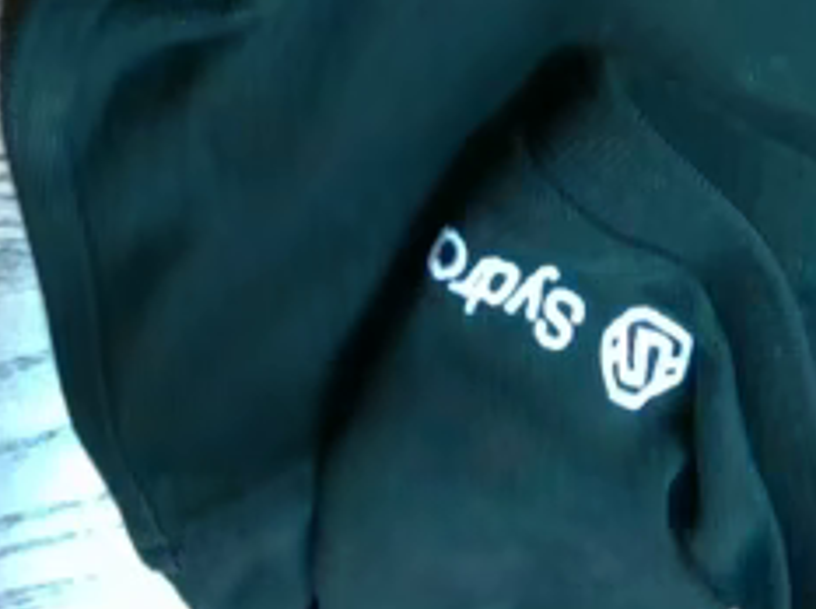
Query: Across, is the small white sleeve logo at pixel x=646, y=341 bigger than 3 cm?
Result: no
